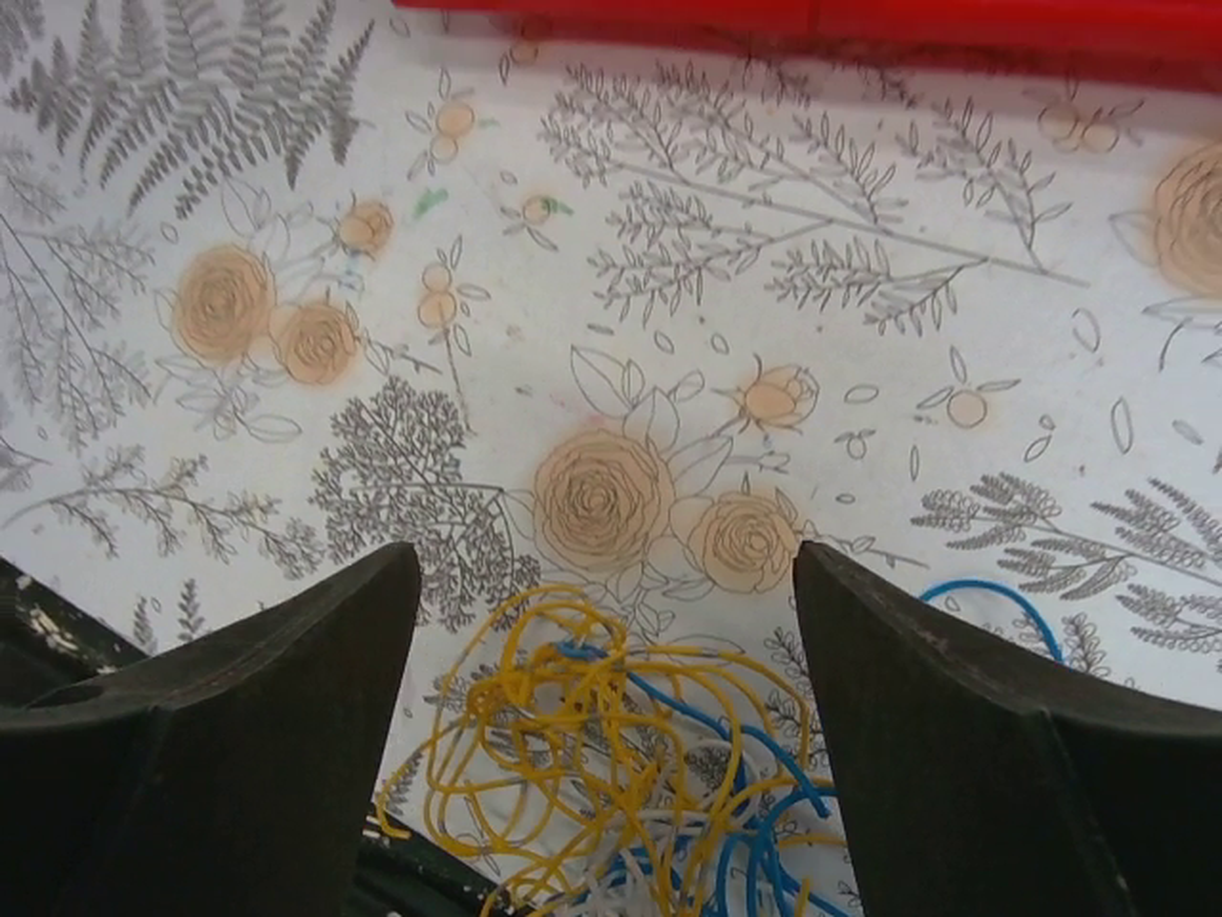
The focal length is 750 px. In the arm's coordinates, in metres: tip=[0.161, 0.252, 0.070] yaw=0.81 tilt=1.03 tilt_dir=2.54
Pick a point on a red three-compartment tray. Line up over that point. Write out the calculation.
Red three-compartment tray: at (1152, 33)
Spot straight below the gripper: (661, 565)
Offset right in the image ~ 0.113 m
Offset up in the image ~ 0.110 m
Image right, in the arm's axes = (cos(yaw), sin(yaw)) = (cos(0.81), sin(0.81)) = (0.689, 0.724)
Image up, in the arm's axes = (-sin(yaw), cos(yaw)) = (-0.724, 0.689)
Move = offset right * image right + offset up * image up = 0.113 * (0.689, 0.724) + 0.110 * (-0.724, 0.689) = (-0.002, 0.158) m
Goal = tip + move = (0.161, 0.252) + (-0.002, 0.158) = (0.159, 0.410) m
Length of the move = sqrt((-0.002)**2 + 0.158**2) = 0.158 m
Lined up to begin with (within 0.02 m)? 0.158 >= 0.02, so no
